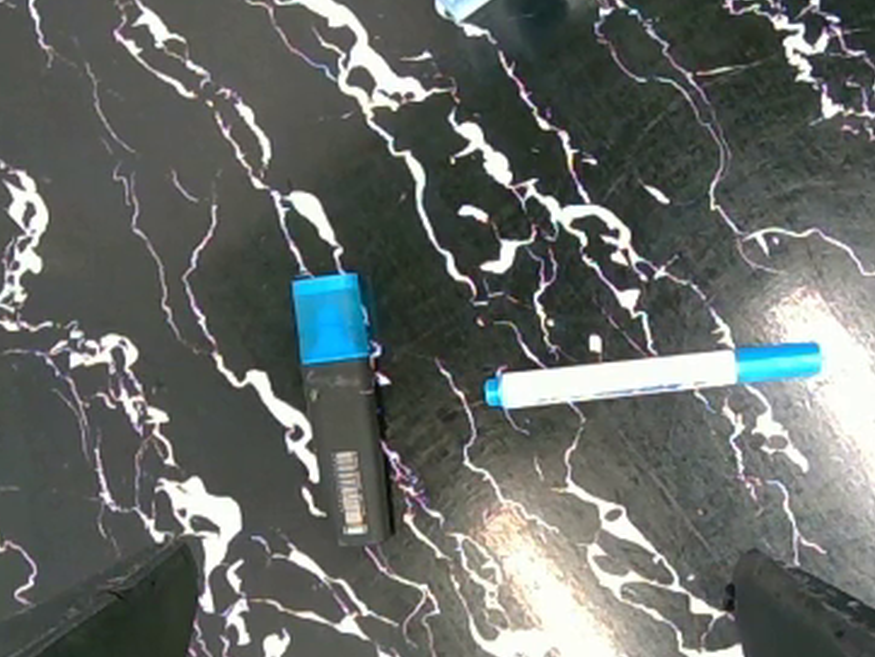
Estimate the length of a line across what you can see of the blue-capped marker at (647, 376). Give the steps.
Physical span ~ 12.4 cm
Endpoints: (484, 393), (821, 358)
Span in the image = sqrt((821 - 484)**2 + (393 - 358)**2) = 339 px
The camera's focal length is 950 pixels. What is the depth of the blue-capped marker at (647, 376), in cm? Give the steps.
Depth = focal length * physical span / span in the image = 950 * 12.4 / 339 = 34.7 cm
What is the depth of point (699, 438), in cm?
35.5
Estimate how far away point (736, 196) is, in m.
0.346
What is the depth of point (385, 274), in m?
0.370
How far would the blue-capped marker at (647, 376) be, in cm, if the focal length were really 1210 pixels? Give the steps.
Depth = focal length * physical span / span in the image = 1210 * 12.4 / 339 = 44.3 cm
